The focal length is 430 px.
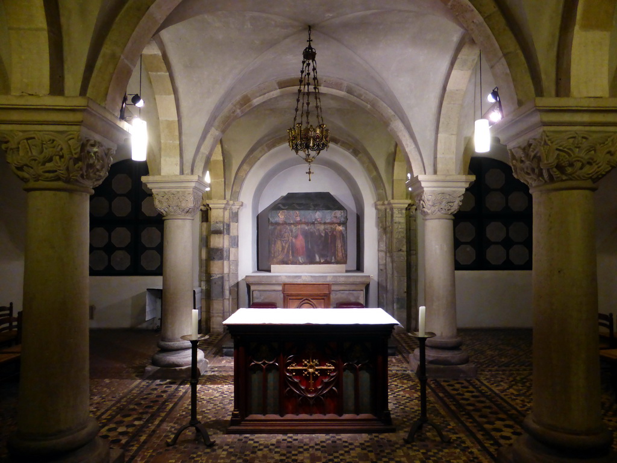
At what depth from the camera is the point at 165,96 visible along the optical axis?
5.80 metres

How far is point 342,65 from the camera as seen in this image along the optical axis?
635 centimetres

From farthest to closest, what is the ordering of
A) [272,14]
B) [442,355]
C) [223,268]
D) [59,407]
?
[223,268] → [442,355] → [272,14] → [59,407]

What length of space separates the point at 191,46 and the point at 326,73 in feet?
7.08

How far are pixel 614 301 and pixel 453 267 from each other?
4904mm

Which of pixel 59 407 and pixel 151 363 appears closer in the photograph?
pixel 59 407

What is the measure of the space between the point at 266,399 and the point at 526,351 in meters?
5.60

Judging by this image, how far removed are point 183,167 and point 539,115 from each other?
14.8 ft

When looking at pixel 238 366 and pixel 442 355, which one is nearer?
pixel 238 366

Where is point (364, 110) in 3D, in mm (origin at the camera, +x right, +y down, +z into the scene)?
(1169, -2535, 9070)

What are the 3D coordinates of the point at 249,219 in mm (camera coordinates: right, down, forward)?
(-1496, -296, 10898)

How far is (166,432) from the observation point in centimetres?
419

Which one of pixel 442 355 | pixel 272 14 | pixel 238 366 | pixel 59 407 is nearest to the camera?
pixel 59 407

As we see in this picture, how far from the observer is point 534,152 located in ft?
10.2

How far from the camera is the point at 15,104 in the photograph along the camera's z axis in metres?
2.82

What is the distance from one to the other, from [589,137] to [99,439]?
411cm

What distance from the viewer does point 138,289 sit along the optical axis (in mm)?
10219

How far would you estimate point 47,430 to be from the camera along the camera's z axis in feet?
9.33

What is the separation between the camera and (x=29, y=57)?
287 centimetres

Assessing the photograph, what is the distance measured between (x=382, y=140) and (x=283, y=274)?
3779 millimetres

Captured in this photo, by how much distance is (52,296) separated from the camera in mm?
2916

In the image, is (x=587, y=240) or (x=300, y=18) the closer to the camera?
(x=587, y=240)

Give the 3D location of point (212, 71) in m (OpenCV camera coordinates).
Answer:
(-1.31, -2.18, 5.90)
